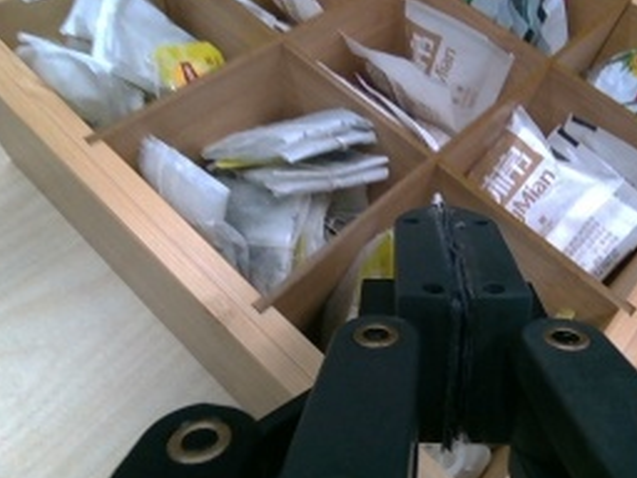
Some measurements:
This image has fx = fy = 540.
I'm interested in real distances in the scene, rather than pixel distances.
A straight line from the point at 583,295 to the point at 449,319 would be 8.7 centimeters long.
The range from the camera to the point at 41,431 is 19.3 centimeters.
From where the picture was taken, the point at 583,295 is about 14.7 centimeters away.
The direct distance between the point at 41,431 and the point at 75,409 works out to 1.1 centimeters.
